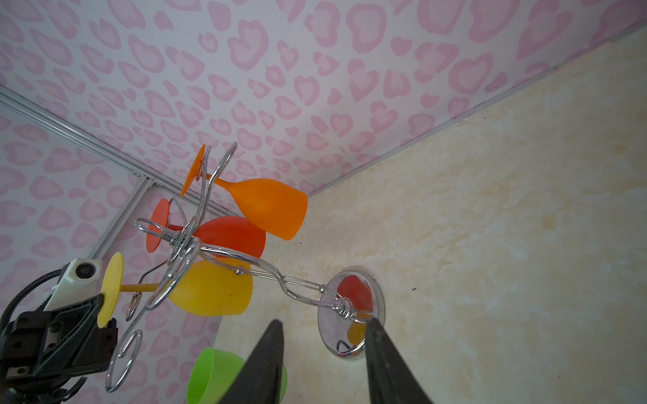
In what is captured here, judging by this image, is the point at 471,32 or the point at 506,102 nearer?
the point at 471,32

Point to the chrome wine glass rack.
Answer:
[349, 315]

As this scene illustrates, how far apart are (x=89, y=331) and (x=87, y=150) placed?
27.23 inches

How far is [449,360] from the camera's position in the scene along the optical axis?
0.988ft

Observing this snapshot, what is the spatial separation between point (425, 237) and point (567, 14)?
1.254ft

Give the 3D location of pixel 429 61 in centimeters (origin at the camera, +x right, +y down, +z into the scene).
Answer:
(20.0, -24.8, 42.1)

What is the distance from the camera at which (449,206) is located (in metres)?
0.40

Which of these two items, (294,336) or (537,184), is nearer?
(537,184)

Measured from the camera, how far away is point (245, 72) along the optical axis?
0.49 metres

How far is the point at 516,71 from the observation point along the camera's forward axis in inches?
16.24

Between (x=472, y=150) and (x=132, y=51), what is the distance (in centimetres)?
72.4

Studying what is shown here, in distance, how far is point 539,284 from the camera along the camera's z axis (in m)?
0.27

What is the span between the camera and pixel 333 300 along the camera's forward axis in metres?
0.46

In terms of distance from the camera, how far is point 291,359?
19.10 inches

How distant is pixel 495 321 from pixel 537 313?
0.146ft

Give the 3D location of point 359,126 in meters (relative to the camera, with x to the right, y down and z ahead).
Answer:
(0.092, -0.176, 0.551)

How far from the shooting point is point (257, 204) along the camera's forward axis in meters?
0.34

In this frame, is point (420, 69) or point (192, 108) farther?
point (192, 108)
